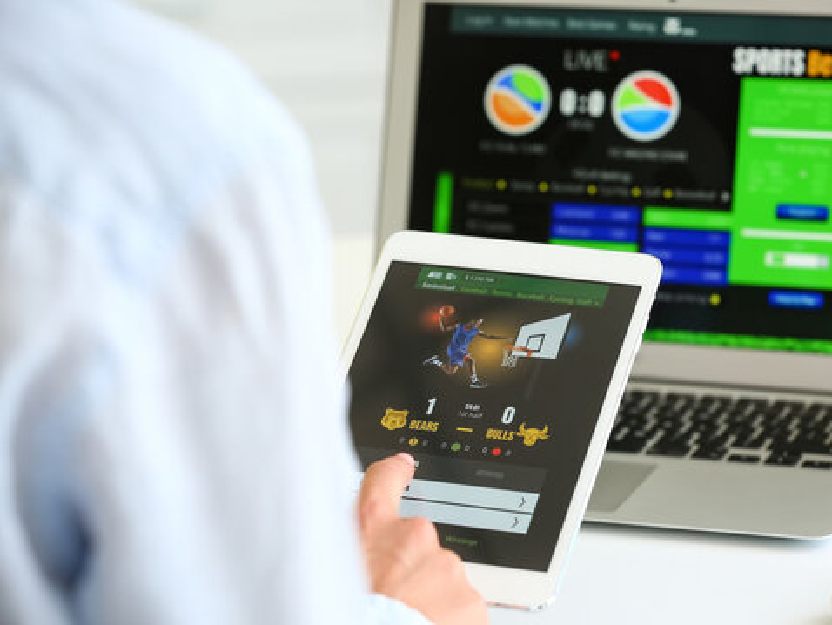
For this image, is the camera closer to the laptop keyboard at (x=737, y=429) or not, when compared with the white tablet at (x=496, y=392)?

No

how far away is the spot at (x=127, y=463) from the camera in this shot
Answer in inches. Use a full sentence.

The camera is separated from the spot at (x=127, y=463) by 23.3 in.

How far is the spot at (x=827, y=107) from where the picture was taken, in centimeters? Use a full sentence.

The camera sees the spot at (x=827, y=107) at a depth of 132.9 cm.

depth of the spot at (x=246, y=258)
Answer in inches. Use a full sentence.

From the viewpoint of this photo, the spot at (x=246, y=258) is 23.9 in away.

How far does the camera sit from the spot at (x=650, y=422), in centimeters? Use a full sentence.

In this image, the depth of the spot at (x=650, y=422) is roughly 120.7 cm.

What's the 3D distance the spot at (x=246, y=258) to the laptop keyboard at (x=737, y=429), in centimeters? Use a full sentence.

A string stretched from the spot at (x=246, y=258) to the laptop keyboard at (x=737, y=429) would measure 62.8 cm.

